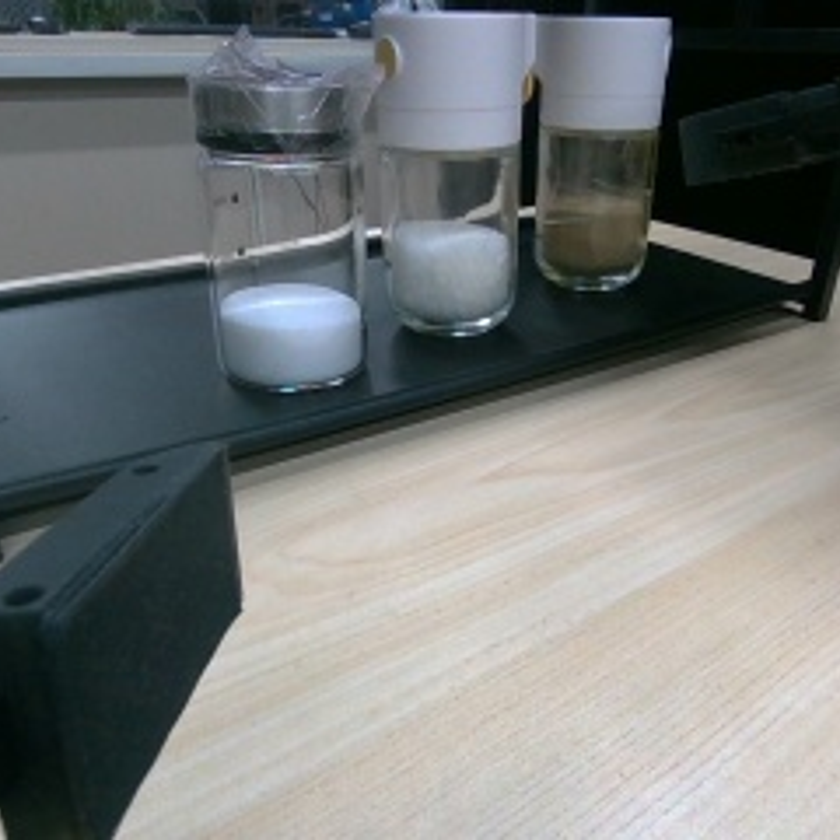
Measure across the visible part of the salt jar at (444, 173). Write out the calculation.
Physical size ≈ 5.6 cm
Opposite edges: (378, 172), (515, 176)
Size in pixels = √((515 - 378)² + (176 - 172)²) = 137 px
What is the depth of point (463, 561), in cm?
21.4
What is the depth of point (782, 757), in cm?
15.7
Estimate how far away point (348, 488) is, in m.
0.246
